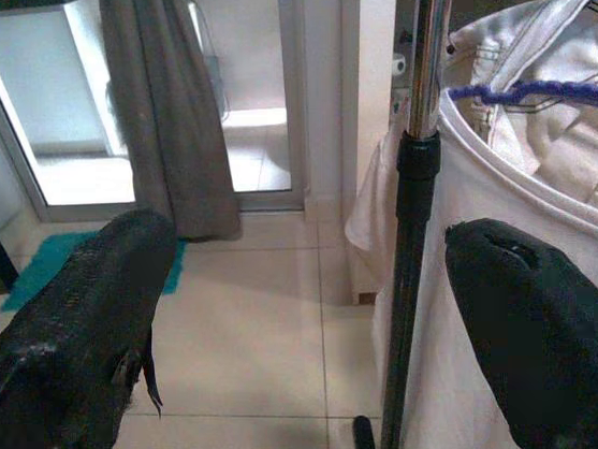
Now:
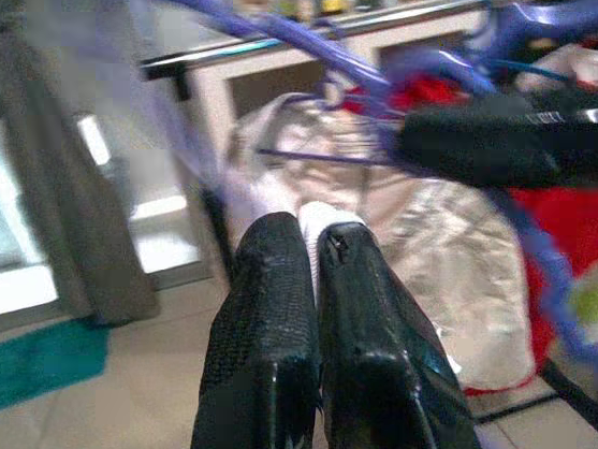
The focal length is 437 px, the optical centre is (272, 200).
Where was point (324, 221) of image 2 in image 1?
moved
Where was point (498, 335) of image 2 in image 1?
out of view
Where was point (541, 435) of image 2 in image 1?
out of view
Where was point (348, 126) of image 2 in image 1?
out of view
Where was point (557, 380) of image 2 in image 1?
out of view
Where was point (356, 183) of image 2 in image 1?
out of view
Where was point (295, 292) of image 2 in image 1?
on the gripper
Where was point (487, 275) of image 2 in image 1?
out of view
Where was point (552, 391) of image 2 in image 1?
out of view
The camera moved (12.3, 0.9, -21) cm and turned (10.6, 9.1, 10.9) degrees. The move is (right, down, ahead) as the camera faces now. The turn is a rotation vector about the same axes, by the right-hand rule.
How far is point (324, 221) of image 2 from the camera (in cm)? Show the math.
Same point in image 1: it moved, so can't triangulate
Estimated depth ~ 8.6 cm
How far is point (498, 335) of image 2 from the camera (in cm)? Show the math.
Same point in image 1: out of view, so can't triangulate
Estimated depth ~ 57.1 cm
